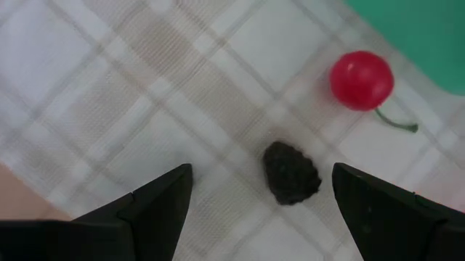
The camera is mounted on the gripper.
Operator: If you slide a card upward over the picture from the bottom, which of the red cherry at (x=362, y=80) or the small dark berry at (x=291, y=172) disappears later?
Robot: The red cherry
Operator: If the gripper moved sideways into the red cherry at (x=362, y=80), which side of the gripper, left or right, would trail behind the contact, as the camera sees it?
Robot: Left
Operator: Reading across the image the way English is read, which one comes earlier, the red cherry at (x=362, y=80) or the small dark berry at (x=291, y=172)?
Robot: The small dark berry
